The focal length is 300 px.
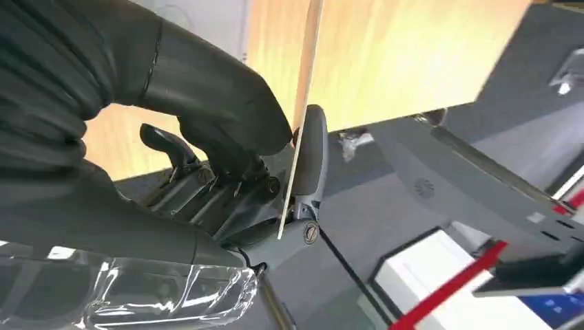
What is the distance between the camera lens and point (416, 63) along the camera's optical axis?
13.56 inches

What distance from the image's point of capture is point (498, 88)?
2192mm

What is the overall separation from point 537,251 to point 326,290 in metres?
2.118

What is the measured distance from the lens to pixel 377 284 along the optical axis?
3411mm

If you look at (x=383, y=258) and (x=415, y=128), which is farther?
(x=383, y=258)

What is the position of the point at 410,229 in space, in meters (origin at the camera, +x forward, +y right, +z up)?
(3.057, 1.206, -0.647)

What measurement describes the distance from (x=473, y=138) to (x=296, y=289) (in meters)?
1.952

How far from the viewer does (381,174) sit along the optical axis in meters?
2.057

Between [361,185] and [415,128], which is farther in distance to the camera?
[361,185]

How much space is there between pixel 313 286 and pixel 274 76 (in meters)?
2.582

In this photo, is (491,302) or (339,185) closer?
(339,185)

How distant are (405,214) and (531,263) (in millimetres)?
1833

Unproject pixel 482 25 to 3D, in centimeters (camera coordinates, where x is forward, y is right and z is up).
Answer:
(36.6, 23.5, 17.7)

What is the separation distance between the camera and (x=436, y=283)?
9.903 feet

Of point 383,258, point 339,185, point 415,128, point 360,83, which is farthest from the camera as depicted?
point 383,258

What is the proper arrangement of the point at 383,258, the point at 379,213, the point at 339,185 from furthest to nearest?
the point at 383,258
the point at 379,213
the point at 339,185

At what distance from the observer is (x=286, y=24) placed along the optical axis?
236mm

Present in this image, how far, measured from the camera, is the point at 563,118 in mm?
3486

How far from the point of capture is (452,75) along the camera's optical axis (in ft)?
1.301

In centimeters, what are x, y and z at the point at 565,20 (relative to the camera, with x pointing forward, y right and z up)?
(206.4, 189.7, 102.2)

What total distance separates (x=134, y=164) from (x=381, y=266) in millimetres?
3388

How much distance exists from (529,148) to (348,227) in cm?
283.5

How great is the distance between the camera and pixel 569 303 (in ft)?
19.533
